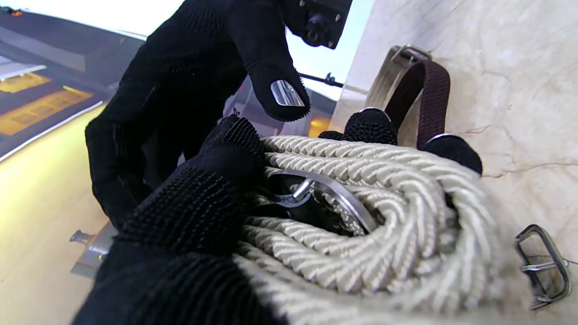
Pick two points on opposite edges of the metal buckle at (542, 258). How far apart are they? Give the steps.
Real size ≈ 4.3 cm
Edges: (534, 224), (553, 302)
Size in the image = √((553 - 534)² + (302 - 224)²) = 80 px
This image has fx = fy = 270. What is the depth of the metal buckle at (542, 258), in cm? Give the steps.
Distance = focal length × real size / size in the image = 270 × 4.3 / 80 = 14.5 cm
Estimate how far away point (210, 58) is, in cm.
15.1
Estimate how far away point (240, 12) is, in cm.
14.3
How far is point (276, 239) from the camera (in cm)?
7.4
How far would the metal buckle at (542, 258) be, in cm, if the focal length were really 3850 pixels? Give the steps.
Distance = focal length × real size / size in the image = 3850 × 4.3 / 80 = 206.9 cm
